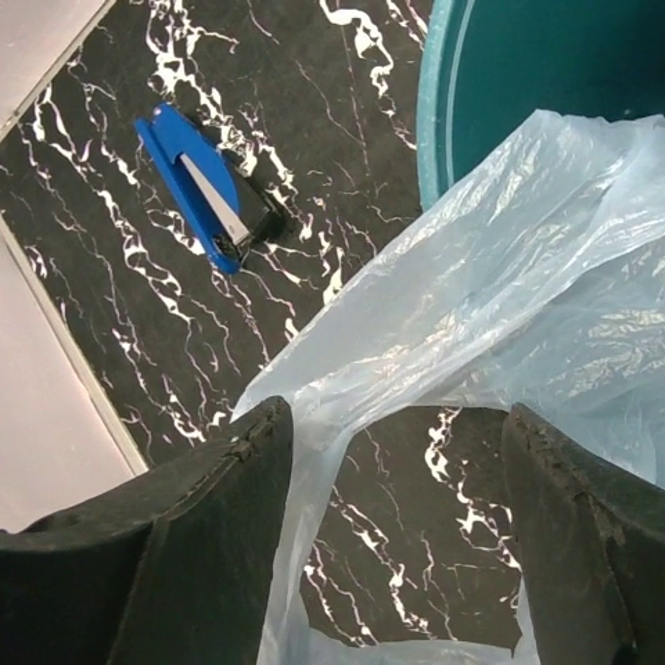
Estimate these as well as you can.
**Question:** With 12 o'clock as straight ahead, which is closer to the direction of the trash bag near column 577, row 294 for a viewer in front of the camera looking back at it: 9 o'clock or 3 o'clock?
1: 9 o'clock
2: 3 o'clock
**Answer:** 1

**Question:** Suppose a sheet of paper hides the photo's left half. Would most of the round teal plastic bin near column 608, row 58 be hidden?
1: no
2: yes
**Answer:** 1

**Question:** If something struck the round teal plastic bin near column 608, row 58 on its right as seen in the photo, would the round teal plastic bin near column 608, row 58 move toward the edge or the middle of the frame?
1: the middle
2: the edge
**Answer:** 1

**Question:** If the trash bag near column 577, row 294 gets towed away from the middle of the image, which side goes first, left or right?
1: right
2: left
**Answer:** 1

